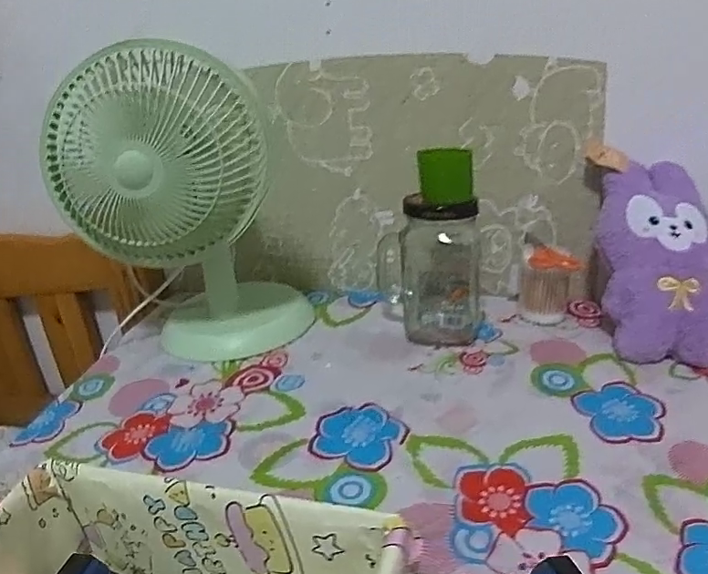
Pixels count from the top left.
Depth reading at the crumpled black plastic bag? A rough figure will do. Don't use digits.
crumpled black plastic bag not found
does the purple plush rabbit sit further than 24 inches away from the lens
no
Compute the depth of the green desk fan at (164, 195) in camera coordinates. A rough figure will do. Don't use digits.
eighteen inches
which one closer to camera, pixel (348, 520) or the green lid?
pixel (348, 520)
